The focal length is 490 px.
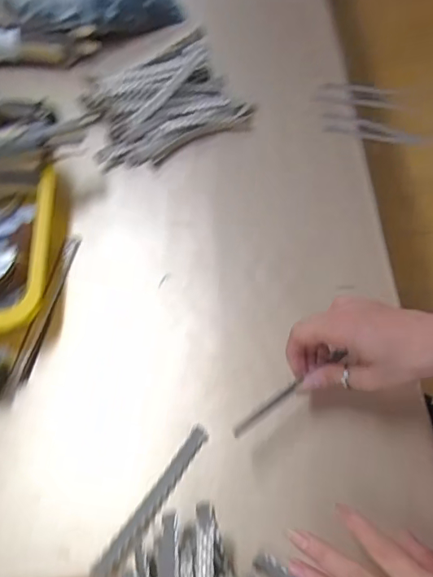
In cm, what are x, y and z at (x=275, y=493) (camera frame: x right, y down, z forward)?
(4.8, 16.5, 38.8)

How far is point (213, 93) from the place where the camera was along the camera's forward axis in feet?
2.008

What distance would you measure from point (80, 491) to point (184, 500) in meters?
0.086

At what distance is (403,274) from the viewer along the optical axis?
1289mm

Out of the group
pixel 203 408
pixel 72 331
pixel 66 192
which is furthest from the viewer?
pixel 66 192

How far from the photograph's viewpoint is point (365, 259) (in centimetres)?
48.7

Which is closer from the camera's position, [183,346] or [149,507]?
[149,507]

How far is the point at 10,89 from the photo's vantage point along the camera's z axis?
704 millimetres

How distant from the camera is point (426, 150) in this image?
58.88 inches

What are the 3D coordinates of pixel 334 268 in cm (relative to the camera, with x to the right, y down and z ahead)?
(11.7, -1.9, 49.0)

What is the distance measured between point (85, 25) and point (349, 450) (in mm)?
638

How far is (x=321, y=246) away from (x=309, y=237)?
0.021 meters

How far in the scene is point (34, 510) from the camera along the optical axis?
38.8cm

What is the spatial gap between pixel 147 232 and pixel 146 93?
182 millimetres

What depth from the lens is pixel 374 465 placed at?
39.8 cm

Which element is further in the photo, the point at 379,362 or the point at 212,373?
the point at 212,373

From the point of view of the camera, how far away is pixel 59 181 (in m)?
0.552

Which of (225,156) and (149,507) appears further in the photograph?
(225,156)

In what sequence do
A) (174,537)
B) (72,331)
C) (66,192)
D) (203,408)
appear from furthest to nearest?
1. (66,192)
2. (72,331)
3. (203,408)
4. (174,537)

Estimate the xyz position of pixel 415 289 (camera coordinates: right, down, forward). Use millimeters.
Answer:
(516, 3, 1284)

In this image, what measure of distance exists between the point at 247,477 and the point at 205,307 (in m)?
0.160

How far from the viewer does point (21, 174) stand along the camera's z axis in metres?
0.537

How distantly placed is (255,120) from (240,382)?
0.336 m
